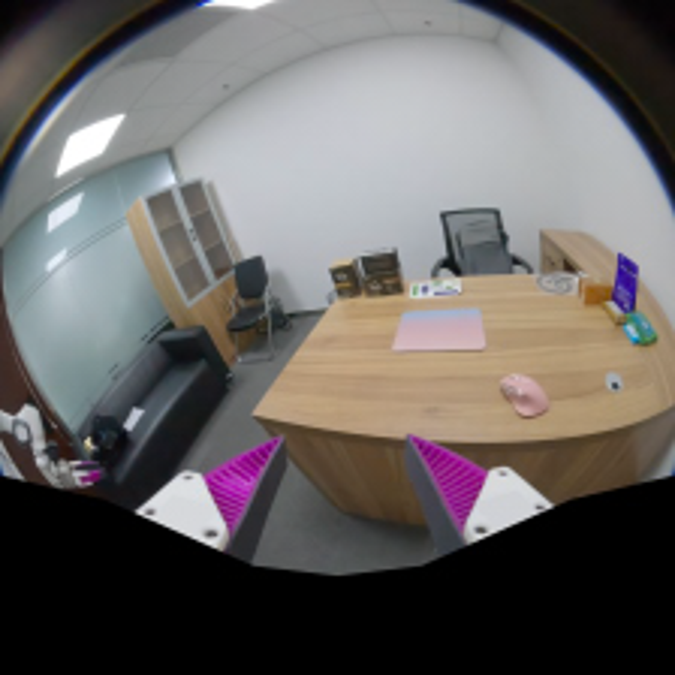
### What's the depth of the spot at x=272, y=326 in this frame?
280 cm

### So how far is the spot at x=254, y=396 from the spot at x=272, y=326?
99 cm

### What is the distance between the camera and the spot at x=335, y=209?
206 cm

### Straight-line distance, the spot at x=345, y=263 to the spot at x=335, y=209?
131 cm

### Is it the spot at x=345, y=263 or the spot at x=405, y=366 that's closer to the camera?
The spot at x=405, y=366

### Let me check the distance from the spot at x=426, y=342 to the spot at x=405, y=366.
11 cm

